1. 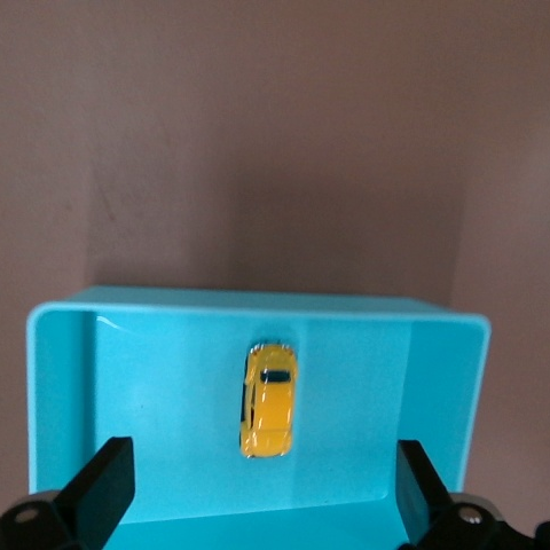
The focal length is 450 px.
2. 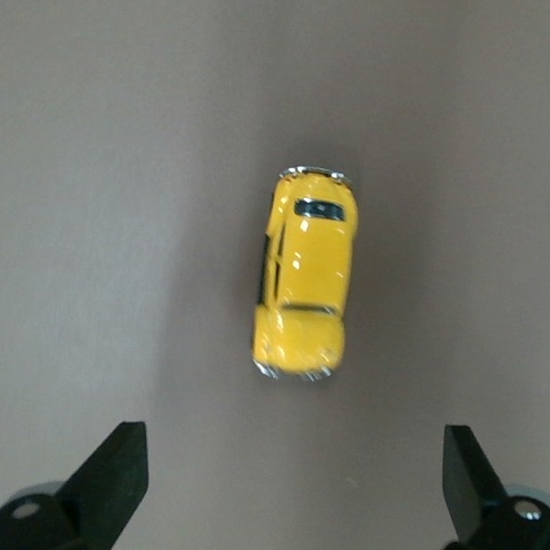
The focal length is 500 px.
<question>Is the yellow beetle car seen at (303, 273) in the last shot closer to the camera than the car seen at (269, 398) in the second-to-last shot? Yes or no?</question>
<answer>yes</answer>
